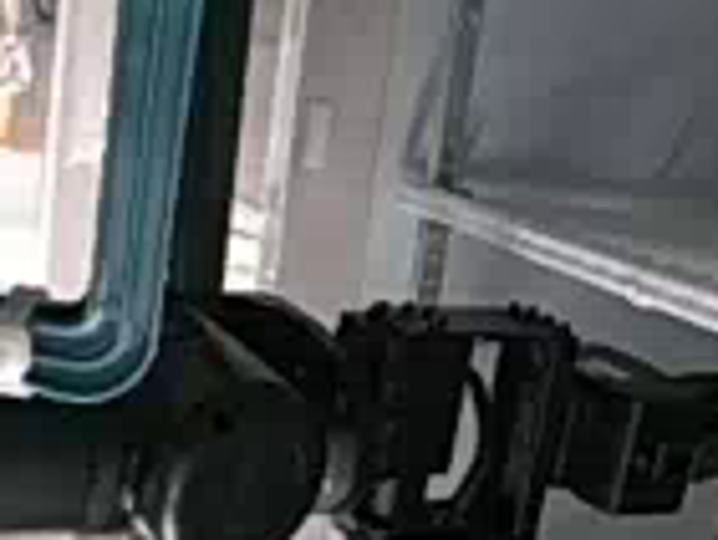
depth check: the surface at x=633, y=471 beyond the surface at x=160, y=486? Answer yes or no.
Answer:
Yes
Give me the depth of the surface at x=84, y=12. Give it in millimeters.
Answer:
Approx. 1185 mm
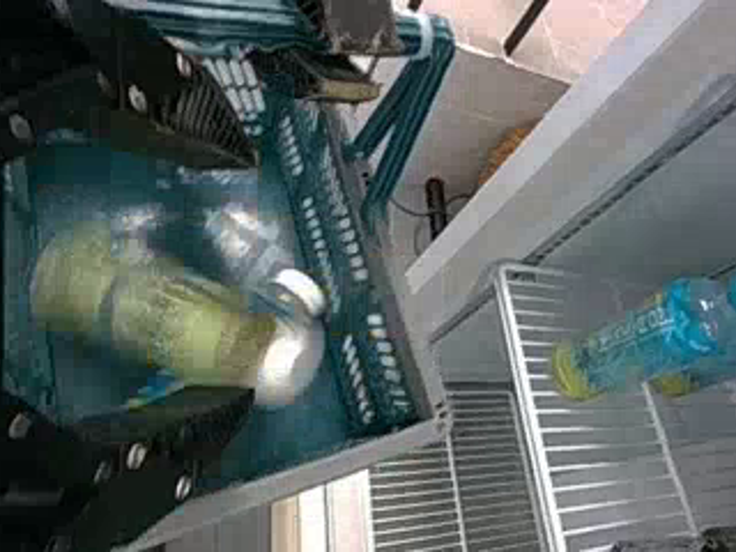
depth check: the surface at x=47, y=79 beyond the surface at x=141, y=111? Answer yes or no.
Answer:
No
Give me the depth of the surface at x=537, y=182. Give it in millimeters.
Answer:
Approx. 409 mm
